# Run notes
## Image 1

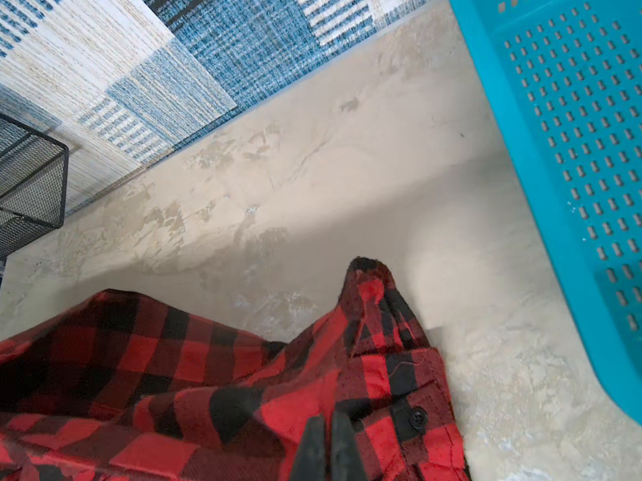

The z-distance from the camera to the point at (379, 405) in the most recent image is 9.3in.
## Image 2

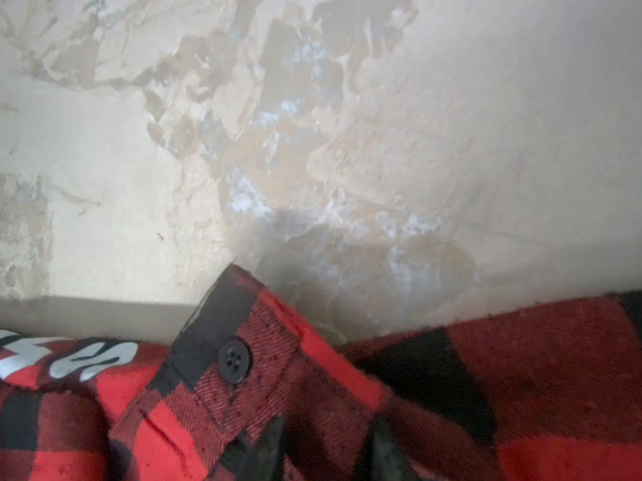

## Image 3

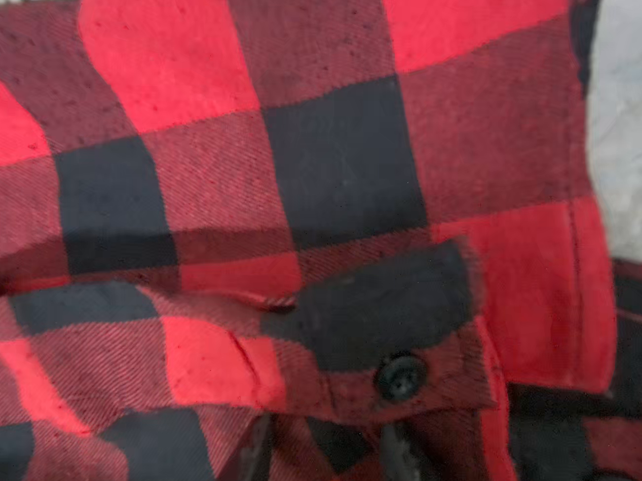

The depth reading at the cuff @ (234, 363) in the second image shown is 3.9in.
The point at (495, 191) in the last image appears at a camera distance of 3.5in.
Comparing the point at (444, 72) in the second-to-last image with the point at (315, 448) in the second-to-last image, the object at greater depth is the point at (444, 72) in the second-to-last image.
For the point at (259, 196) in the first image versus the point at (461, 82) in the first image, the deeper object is the point at (259, 196) in the first image.
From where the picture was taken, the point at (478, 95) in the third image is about 3.5in away.
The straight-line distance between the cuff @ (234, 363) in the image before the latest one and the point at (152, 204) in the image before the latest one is 3.9in.
